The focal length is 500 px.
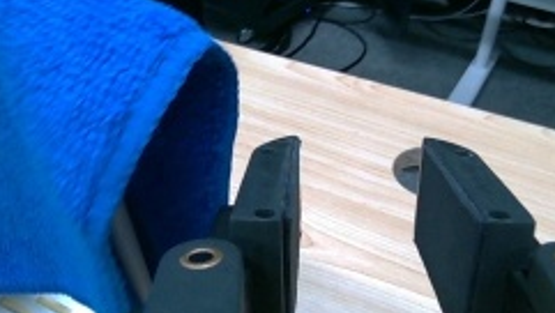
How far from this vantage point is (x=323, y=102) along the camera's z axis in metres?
0.389

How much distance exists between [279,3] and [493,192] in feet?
5.546

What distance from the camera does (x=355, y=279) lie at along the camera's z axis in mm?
266

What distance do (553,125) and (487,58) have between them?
0.290m

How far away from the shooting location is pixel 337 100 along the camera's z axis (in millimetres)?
390

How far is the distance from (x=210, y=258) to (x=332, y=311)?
0.195m

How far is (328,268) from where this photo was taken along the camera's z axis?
27.2cm

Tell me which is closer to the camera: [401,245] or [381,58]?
[401,245]

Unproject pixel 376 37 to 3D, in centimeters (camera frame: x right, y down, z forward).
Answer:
(35.2, -41.8, 174.8)

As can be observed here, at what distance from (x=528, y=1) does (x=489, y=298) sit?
1.555 m

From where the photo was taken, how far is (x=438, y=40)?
5.671 ft

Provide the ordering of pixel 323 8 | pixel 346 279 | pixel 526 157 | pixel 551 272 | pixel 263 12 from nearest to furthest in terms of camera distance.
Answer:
pixel 551 272
pixel 346 279
pixel 526 157
pixel 263 12
pixel 323 8

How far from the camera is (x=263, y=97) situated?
397 millimetres

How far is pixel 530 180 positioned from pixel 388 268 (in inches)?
4.88

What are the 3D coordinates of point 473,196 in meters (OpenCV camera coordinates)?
(0.032, 0.007, 0.080)

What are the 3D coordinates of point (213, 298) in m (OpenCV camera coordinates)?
(-0.008, 0.018, 0.063)

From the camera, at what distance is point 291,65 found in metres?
0.431

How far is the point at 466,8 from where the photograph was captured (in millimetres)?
1758

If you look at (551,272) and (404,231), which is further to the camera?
(404,231)

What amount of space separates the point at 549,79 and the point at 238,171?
151.1cm

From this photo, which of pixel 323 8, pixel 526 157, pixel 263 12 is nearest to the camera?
pixel 526 157

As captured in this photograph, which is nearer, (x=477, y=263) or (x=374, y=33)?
(x=477, y=263)

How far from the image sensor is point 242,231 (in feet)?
0.250
